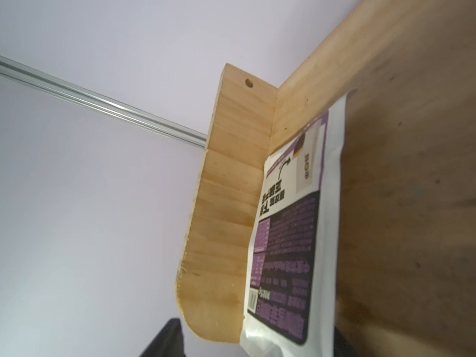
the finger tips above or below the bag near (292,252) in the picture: below
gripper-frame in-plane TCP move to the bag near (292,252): right: 2.2 centimetres, up: 2.8 centimetres
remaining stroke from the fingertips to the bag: 1.2 centimetres
